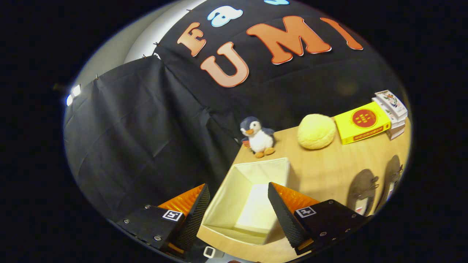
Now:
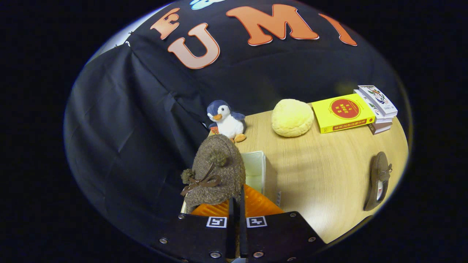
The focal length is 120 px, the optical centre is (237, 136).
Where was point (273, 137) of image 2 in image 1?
[299, 150]
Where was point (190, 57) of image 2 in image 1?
[222, 76]
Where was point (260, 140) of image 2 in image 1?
[287, 153]
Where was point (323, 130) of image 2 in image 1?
[344, 141]
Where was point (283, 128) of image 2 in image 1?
[308, 140]
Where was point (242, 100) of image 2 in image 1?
[270, 117]
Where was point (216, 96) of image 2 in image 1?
[247, 113]
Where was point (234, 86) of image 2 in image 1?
[264, 103]
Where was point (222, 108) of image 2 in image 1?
[254, 124]
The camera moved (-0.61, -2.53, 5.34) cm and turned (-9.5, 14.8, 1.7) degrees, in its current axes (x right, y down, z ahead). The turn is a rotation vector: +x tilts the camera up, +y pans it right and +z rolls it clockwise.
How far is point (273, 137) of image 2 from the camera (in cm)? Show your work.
Match in image 1: (299, 150)
Lens distortion: too large to triangulate
Estimated depth ≈ 48.3 cm
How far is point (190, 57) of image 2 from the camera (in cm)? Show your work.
Match in image 1: (222, 76)
Lens distortion: too large to triangulate
Estimated depth ≈ 49.3 cm
